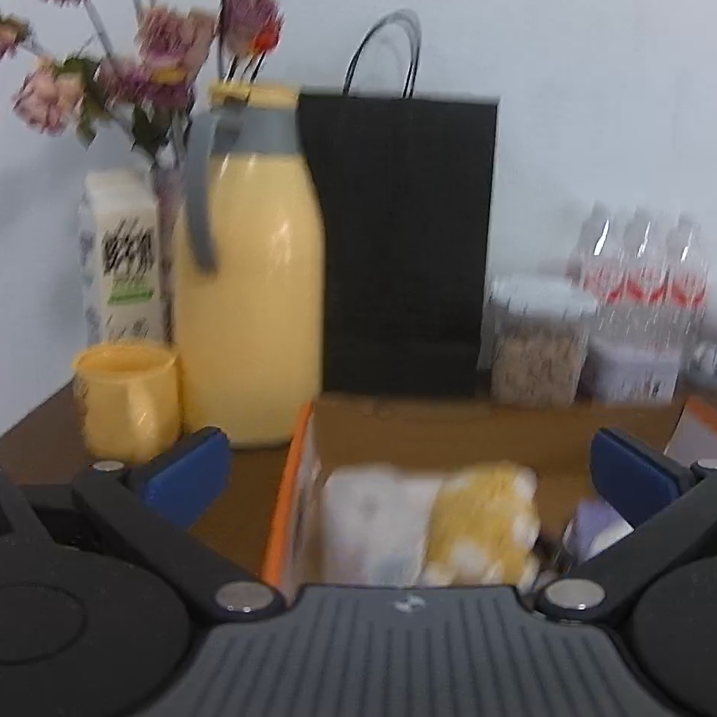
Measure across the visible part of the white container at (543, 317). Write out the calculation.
Real span ≈ 10.3 cm
Edges: (495, 341), (587, 342)
Span in the image = √((587 - 495)² + (342 - 341)²) = 92 px
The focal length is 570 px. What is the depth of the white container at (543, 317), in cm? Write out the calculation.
Depth = focal length · real span / span in the image = 570 · 10.3 / 92 = 63.8 cm
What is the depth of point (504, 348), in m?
0.61
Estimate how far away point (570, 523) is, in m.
0.36
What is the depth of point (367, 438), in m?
0.43
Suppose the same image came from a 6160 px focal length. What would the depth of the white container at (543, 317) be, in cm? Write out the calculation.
Depth = focal length · real span / span in the image = 6160 · 10.3 / 92 = 689.7 cm
